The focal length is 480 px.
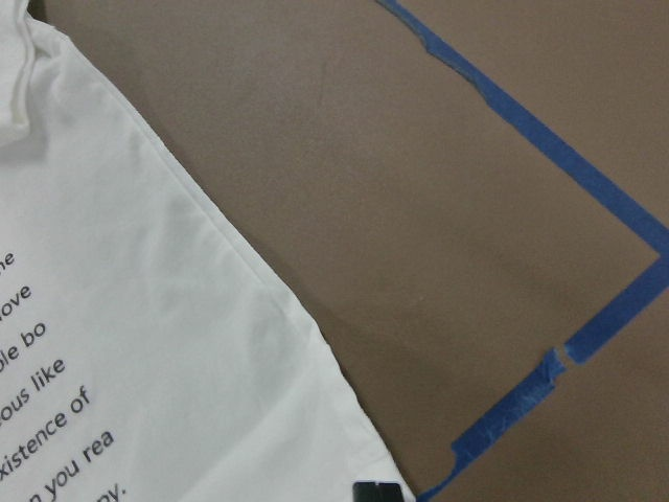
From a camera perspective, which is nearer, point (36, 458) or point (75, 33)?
point (36, 458)

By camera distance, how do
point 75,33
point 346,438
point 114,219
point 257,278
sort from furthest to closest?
point 75,33
point 114,219
point 257,278
point 346,438

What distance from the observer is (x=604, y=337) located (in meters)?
0.191

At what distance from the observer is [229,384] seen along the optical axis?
0.714 ft

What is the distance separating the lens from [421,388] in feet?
0.661

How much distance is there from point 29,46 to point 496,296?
0.988 ft

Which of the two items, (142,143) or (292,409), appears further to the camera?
(142,143)

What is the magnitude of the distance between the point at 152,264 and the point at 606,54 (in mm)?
234

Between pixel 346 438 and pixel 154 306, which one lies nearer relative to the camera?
pixel 346 438

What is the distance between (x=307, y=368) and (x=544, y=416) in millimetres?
97

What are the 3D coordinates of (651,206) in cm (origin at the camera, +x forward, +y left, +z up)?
(19.8, -13.0, 1.8)

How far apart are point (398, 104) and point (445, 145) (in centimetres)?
3.2

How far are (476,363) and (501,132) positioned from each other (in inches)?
4.08

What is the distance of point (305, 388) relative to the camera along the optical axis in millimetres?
210

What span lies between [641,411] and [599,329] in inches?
1.29

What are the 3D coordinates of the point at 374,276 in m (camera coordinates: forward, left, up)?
(0.217, -0.017, -0.012)

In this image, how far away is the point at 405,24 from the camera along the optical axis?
24.3cm

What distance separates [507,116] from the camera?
22.0cm

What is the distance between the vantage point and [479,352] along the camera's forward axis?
200 millimetres

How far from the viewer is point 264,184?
0.783 feet

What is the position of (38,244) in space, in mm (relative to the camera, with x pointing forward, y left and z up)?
(256, 158, 3)

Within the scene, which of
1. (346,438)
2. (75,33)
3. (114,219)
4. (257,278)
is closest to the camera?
(346,438)

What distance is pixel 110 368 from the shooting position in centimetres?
23.1
